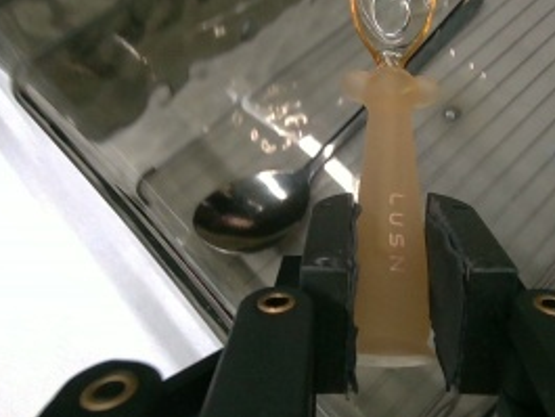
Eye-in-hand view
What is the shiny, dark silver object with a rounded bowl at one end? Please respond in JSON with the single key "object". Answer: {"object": "spoon"}
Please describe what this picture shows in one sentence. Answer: A black two-jawed gripper is positioned around the tan handle of a utensil marked "LUSN", above a clear container in which a shiny metal spoon is visible.
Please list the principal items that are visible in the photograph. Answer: Metal spoon, tan-handled utensil, clear container, black gripper
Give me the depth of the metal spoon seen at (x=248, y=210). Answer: 7.2 inches
